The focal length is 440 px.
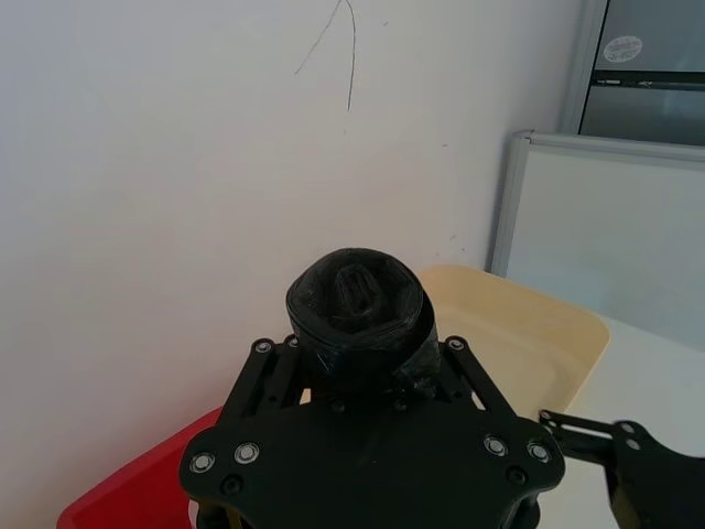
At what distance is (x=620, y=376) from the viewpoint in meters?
0.557

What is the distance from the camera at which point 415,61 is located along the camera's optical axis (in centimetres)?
54.3

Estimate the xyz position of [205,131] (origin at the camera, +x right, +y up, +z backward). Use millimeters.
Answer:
(-127, 118, -372)

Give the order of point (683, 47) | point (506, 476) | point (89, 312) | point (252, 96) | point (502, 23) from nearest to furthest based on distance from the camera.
point (506, 476), point (89, 312), point (252, 96), point (502, 23), point (683, 47)

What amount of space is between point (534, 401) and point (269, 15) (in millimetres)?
487

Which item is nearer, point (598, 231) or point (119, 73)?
point (119, 73)

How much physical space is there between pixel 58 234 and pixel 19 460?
0.188m

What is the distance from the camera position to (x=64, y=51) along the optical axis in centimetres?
28.4

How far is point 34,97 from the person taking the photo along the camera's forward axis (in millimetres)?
281

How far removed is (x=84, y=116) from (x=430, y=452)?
32.8 centimetres

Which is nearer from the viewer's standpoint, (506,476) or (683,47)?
(506,476)

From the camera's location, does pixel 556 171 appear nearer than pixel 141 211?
No

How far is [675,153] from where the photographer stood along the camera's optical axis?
0.656 meters

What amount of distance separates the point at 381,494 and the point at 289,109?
0.399 meters

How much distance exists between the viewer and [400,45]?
0.514 m

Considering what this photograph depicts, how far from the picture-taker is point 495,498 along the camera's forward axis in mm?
90

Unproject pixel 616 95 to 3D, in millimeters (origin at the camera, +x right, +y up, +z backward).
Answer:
(595, 394, -973)

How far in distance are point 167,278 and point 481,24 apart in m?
0.560

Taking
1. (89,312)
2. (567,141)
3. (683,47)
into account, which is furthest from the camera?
(683,47)

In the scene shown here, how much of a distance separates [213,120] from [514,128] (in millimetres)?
633

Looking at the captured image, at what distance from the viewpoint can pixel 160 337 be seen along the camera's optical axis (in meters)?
0.401

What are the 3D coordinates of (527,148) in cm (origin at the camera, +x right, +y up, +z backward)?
(32.4, 22.6, -80.7)

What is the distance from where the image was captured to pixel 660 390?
0.533 meters
